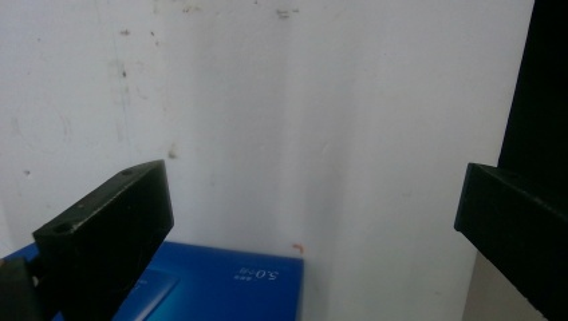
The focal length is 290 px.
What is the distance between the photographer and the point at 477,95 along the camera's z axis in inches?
8.01

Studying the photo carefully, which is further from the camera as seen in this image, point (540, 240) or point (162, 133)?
point (162, 133)

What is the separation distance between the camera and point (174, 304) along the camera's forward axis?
0.202 m

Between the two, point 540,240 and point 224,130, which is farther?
point 224,130

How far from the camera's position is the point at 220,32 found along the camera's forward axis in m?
0.217

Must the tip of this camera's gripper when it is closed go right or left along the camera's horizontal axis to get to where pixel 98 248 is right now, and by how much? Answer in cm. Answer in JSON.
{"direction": "left", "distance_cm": 5.0}

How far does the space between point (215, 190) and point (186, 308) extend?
0.093 m

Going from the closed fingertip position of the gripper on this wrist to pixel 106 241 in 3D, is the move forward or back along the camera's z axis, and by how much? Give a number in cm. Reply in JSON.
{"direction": "back", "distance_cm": 4.7}

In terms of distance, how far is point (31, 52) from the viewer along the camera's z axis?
244 mm

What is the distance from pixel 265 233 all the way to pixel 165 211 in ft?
0.569

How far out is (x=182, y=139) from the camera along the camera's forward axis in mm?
245

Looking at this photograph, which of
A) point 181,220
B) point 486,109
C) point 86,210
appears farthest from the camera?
point 181,220

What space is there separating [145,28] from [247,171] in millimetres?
138

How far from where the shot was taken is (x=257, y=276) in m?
0.230

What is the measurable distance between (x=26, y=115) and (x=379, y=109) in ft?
1.011

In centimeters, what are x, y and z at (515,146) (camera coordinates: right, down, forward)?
(16.8, -1.1, 20.9)

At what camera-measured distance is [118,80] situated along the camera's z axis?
239 mm

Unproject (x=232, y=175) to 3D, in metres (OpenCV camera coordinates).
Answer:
(-0.044, 0.013, 0.246)

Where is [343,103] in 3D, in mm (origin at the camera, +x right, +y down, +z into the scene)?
(44, -43, 218)

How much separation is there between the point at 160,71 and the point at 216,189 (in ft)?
0.349

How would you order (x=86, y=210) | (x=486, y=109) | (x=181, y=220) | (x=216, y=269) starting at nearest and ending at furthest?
(x=86, y=210) < (x=486, y=109) < (x=216, y=269) < (x=181, y=220)

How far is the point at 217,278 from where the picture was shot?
22.7cm

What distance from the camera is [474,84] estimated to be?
0.202 metres

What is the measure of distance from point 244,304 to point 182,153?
0.130 m

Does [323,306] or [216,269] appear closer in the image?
[216,269]

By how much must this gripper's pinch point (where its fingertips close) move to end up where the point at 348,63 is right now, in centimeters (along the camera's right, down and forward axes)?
(3.7, -7.8, 9.7)

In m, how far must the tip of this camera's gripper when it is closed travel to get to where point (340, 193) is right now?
0.130
